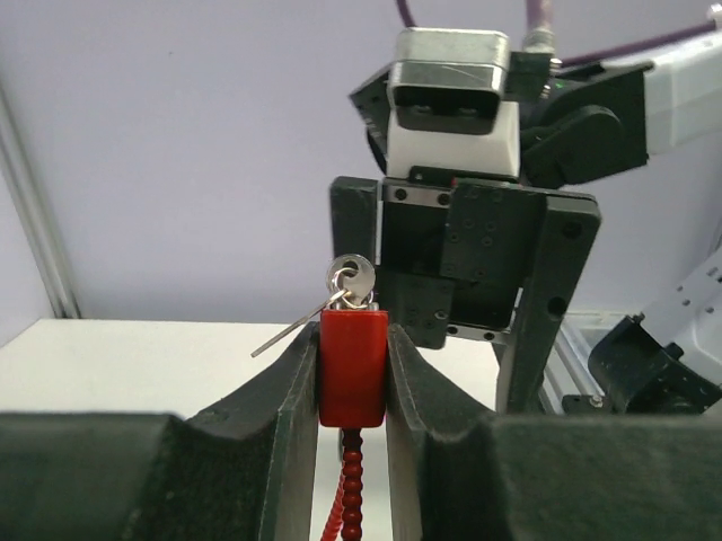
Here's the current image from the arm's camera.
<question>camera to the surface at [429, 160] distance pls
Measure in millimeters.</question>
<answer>196 mm</answer>
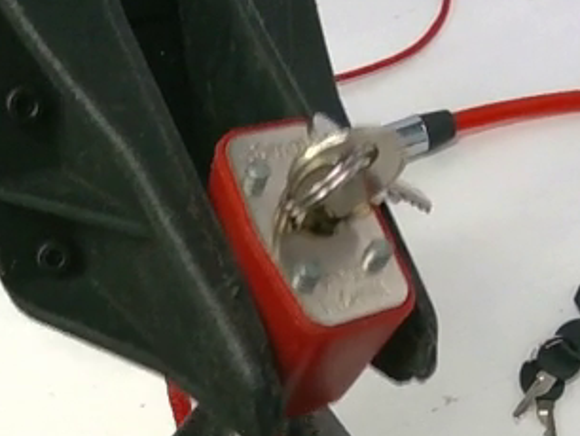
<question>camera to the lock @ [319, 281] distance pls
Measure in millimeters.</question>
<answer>92 mm</answer>
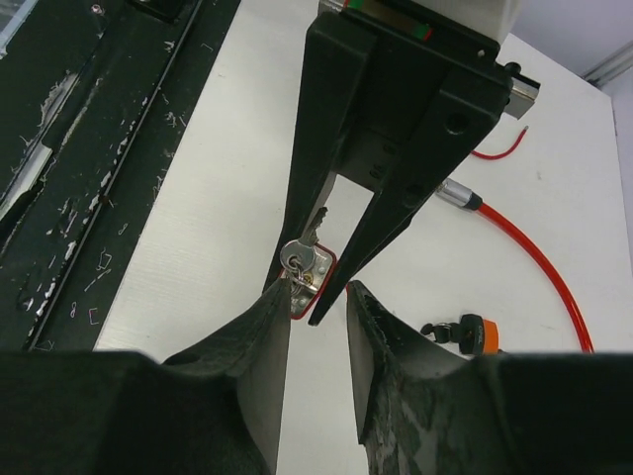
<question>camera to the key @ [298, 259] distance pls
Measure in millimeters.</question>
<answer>164 mm</answer>
